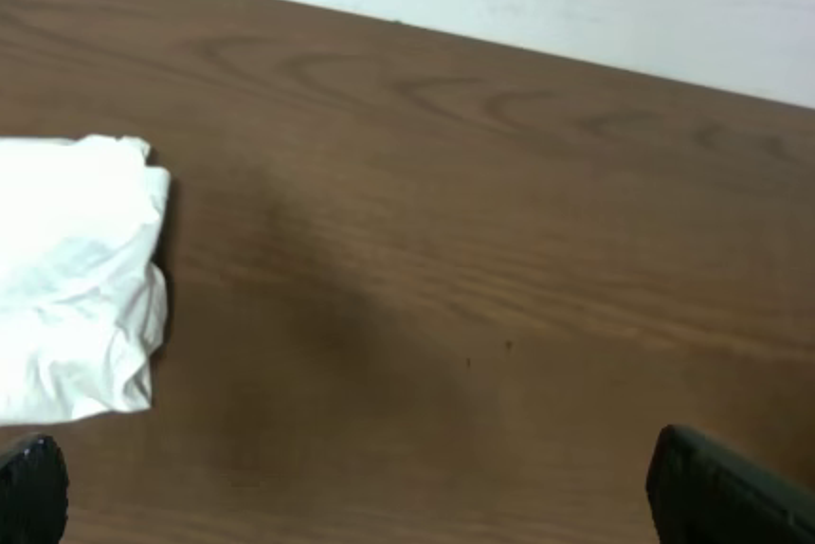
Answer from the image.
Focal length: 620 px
Please find the distance between the white cloth near (10, 336) and the gripper's fingertips.
Answer:
31.5 cm.
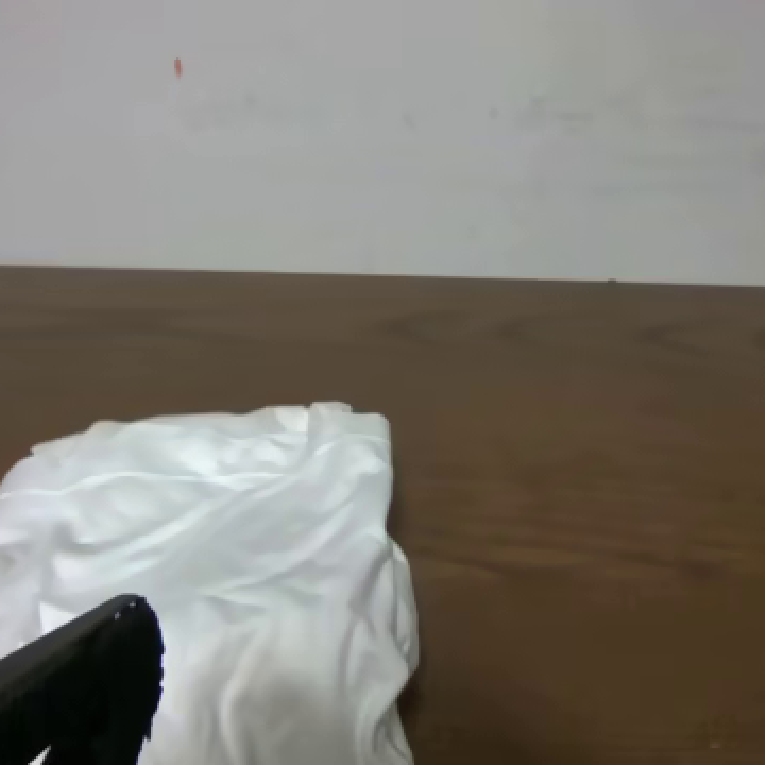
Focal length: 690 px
Please find the distance between the white garment near (211, 513) and the gripper's fingertips.
Answer:
21.4 cm.
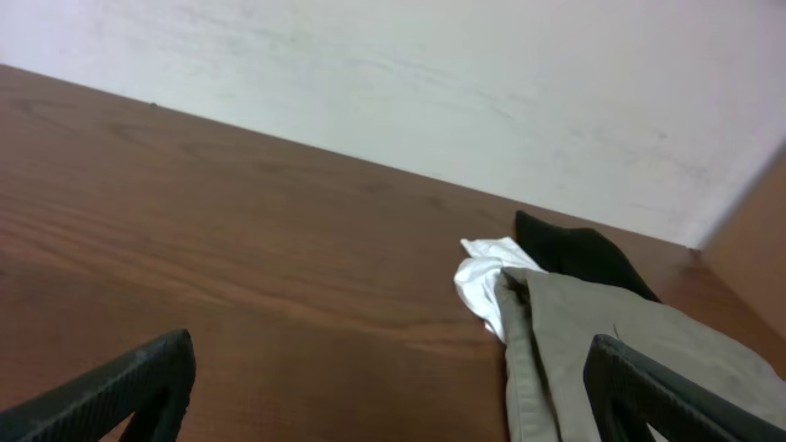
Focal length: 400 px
Please find the distance between the white cloth near (495, 253) and the gripper's fingertips.
Answer:
38.8 cm.
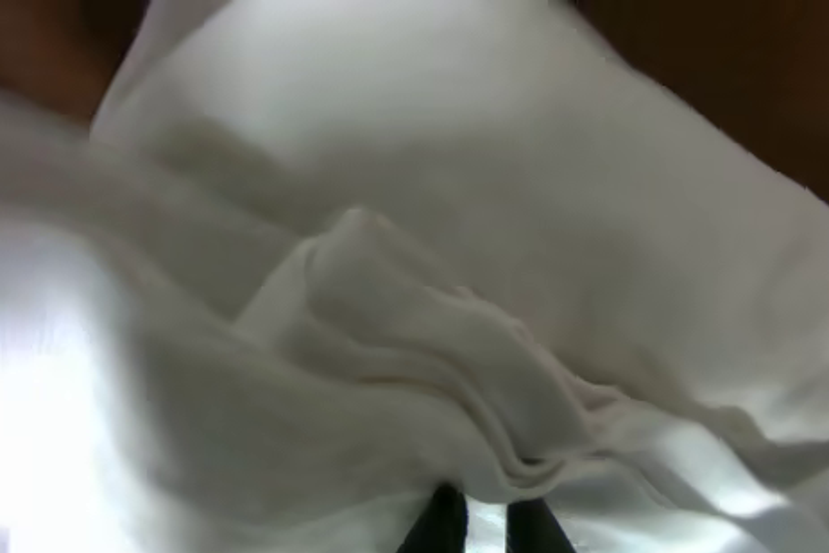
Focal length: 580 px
Please find the distance between the white cloth near (237, 360) and the gripper's fingertips.
Answer:
5.3 cm.
